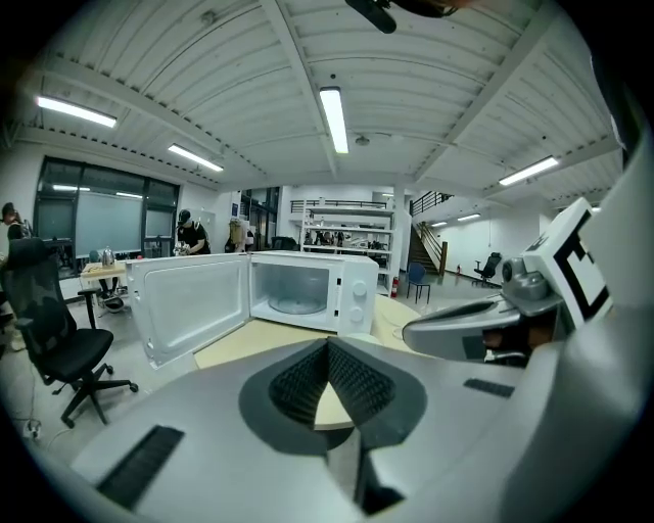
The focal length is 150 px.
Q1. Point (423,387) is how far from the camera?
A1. 4.5 centimetres.

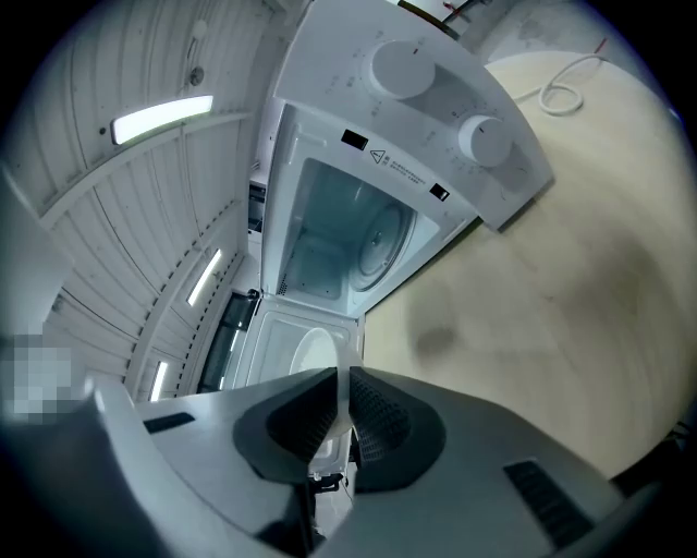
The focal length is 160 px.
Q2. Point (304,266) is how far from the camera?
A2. 43.0 centimetres.

